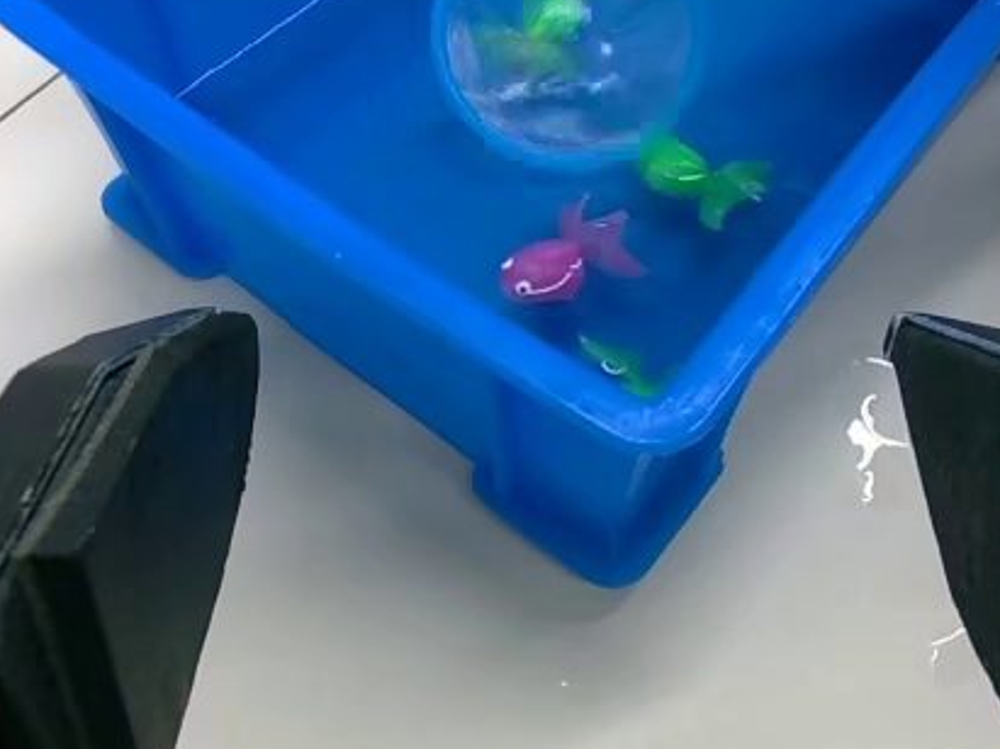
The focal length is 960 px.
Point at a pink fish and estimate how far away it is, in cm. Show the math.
Location: (563, 261)
Edge pixels: (502, 275), (622, 234)
Apparent size = √((622 - 502)² + (275 - 234)²) = 127 px
Real size ≈ 3.2 cm
Depth = focal length × real size / apparent size = 960 × 3.2 / 127 = 24.2 cm
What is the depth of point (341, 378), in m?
0.25
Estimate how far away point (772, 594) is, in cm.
21.8
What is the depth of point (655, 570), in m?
0.22
